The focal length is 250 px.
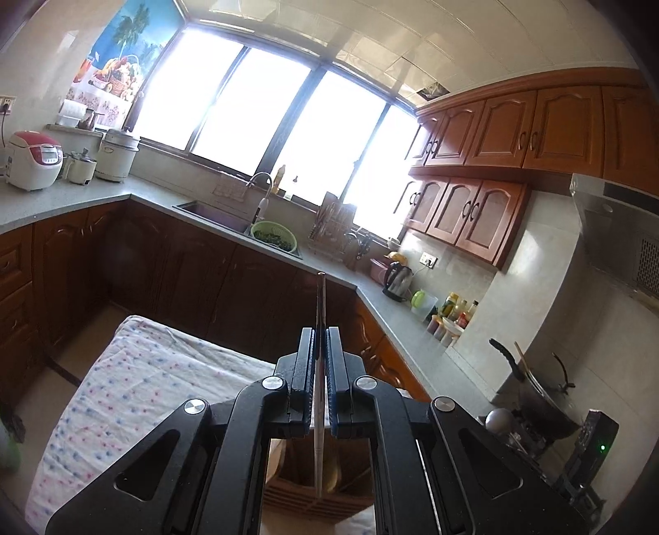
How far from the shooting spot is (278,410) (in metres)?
0.070

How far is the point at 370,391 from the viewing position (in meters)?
0.072

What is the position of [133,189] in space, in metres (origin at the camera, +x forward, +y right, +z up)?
(1.163, -1.083, 0.474)

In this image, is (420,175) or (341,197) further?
(341,197)

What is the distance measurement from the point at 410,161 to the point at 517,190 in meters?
0.988

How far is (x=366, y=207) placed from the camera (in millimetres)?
2102

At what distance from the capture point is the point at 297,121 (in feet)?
5.905

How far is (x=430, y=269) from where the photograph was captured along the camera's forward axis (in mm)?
1723

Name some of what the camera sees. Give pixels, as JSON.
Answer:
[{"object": "pot", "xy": [535, 404]}, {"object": "wooden utensil holder", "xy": [304, 490]}, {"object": "thin metal chopstick", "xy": [319, 305]}]

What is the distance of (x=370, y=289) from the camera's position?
1530 mm

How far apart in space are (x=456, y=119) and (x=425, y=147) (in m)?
0.329

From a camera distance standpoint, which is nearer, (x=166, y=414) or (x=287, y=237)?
(x=166, y=414)

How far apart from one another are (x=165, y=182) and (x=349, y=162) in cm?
147.8

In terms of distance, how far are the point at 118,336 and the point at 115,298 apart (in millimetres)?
1236

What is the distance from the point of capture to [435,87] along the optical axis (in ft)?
4.329

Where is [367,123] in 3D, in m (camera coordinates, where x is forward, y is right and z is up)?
(1.881, 0.430, 1.251)

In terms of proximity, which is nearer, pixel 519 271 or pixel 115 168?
pixel 519 271

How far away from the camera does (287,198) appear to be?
180.2 centimetres
